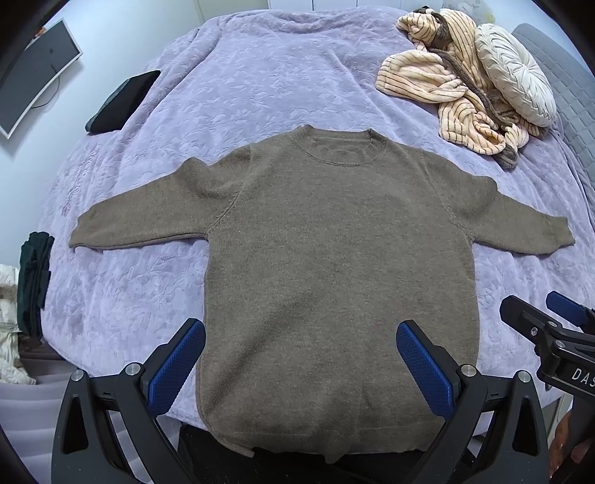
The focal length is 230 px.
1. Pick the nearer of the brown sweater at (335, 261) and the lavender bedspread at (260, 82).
The brown sweater is nearer the lens.
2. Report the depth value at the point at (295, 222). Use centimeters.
31.9cm from the camera.
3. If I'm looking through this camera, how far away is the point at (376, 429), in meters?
I'd estimate 0.217m.
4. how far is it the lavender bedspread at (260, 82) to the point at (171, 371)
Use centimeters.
60.8cm
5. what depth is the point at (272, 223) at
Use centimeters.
32.0cm from the camera.
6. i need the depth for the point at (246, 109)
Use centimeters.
Close to 41.4cm.
